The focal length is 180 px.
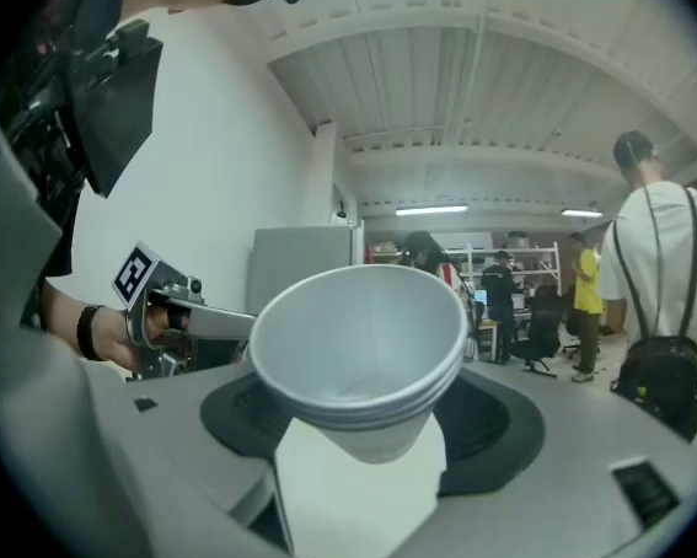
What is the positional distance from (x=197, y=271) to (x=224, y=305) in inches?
8.55

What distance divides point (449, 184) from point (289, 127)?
2.593 m

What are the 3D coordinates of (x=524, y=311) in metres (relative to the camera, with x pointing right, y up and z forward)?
(2.950, -0.613, 2.360)

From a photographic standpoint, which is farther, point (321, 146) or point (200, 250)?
point (321, 146)

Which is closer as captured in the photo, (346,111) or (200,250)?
(200,250)

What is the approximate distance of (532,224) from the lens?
277.4 cm

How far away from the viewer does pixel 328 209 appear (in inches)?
58.69

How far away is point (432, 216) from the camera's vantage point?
3496 millimetres

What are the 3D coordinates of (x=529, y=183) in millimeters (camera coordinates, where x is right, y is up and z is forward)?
(3030, 1582, 2059)

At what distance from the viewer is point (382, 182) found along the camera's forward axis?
2.760m

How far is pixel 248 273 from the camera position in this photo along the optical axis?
999mm

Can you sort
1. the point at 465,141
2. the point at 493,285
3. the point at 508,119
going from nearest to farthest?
1. the point at 508,119
2. the point at 465,141
3. the point at 493,285

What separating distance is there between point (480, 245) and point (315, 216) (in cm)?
340.9

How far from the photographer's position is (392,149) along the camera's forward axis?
6.373ft

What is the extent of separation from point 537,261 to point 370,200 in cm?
365.9

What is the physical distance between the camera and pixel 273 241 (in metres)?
0.879

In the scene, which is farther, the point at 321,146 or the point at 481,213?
the point at 481,213

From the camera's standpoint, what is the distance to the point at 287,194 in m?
1.308

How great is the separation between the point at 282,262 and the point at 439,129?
2.133 m

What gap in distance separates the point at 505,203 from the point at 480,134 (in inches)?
82.73

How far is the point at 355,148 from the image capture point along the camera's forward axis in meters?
2.014

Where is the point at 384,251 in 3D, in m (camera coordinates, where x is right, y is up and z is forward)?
(0.657, 0.511, 3.361)

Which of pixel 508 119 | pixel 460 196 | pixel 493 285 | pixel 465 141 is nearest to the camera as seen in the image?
pixel 508 119
